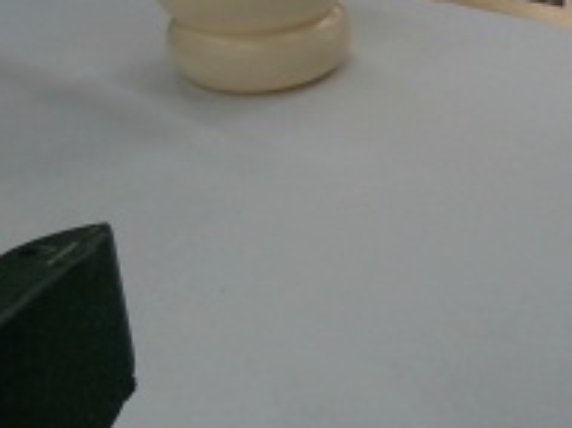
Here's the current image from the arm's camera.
How far does the camera sit from point (283, 88)? No need to be exact.

Depth: 36 centimeters.

Tell me how far into the scene point (253, 10) sits, measured from the camera. No need to be exact.

The camera is 33 centimeters from point (253, 10).

Please tell me the depth of point (537, 363) as seen from the camera. No need to be exact.

Somewhere near 18 centimeters.

Need the farther of point (354, 423) and point (351, 82) from the camera.

Point (351, 82) lies farther out.

What distance separates point (190, 76) from the camera? No need to be exact.

Approximately 37 centimeters.

How far is point (199, 19) from point (190, 76)? No need to be exact.

My estimate is 4 centimeters.

Is point (199, 19) more than 56 centimeters from where the picture was taken? (Y/N)

N

